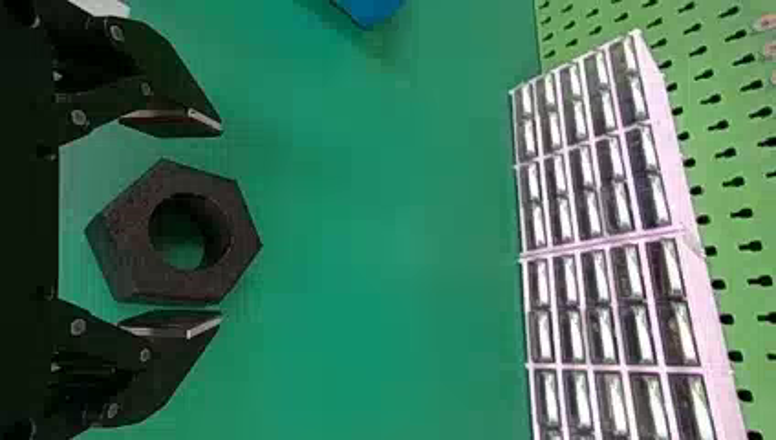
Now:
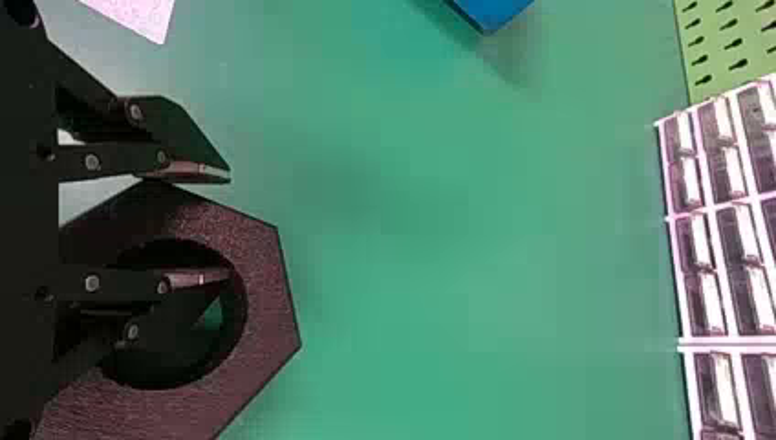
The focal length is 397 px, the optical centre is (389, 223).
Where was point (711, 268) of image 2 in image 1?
[539, 201]
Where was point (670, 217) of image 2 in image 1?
[517, 165]
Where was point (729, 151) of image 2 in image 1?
[552, 114]
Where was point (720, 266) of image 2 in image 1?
[544, 199]
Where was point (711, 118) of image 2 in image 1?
[543, 89]
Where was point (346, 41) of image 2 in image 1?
[255, 44]
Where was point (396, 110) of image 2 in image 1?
[297, 96]
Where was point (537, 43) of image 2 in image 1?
[409, 31]
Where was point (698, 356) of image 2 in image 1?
[529, 263]
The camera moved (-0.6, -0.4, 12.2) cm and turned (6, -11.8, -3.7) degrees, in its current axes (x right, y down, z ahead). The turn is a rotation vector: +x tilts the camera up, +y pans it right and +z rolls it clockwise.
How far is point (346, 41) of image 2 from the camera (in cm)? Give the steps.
Same point in image 1: (255, 44)
Lens distortion: small
Corrected for the turn = (255, 44) rotated by (-6, 11.8, 3.7) degrees = (354, 93)
Shift in y = 93 - 41 = 52 px
Pixels from centre = 93 - 223 = -130 px
Depth = (focal length * move down - pixels from centre * move ahead) / shift = (397 * (-0.4) - (-130) * 12.2) / 52 = (-158.8 - (-1586)) / 52 = 1427.2 / 52 = 27.4 cm
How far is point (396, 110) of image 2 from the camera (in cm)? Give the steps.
Same point in image 1: (297, 96)
Lens distortion: small
Corrected for the turn = (297, 96) rotated by (-6, 11.8, 3.7) degrees = (388, 140)
Shift in y = 140 - 110 = 30 px
Pixels from centre = 140 - 223 = -83 px
Depth = (focal length * move down - pixels from centre * move ahead) / shift = (397 * (-0.4) - (-83) * 12.2) / 30 = (-158.8 - (-1012.6)) / 30 = 853.8 / 30 = 28.5 cm
